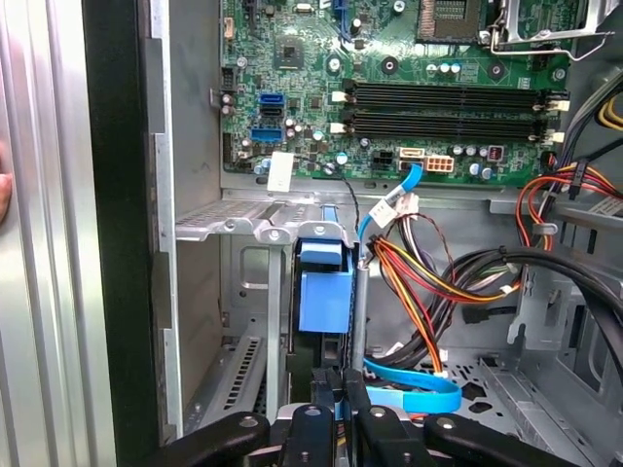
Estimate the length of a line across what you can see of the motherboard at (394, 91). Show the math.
True size ≈ 24.1 cm
Endpoints: (220, 90), (566, 93)
Size in pixels = √((566 − 220)² + (93 − 90)²) = 346 px
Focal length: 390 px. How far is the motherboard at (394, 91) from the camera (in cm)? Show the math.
Depth = focal length × true size ÷ size in pixels = 390 × 24.1 ÷ 346 = 27.2 cm
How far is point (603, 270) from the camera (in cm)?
23.1
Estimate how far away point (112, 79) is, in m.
0.131
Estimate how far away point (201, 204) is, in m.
0.259
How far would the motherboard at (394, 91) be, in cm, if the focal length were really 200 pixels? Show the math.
Depth = focal length × true size ÷ size in pixels = 200 × 24.1 ÷ 346 = 13.9 cm
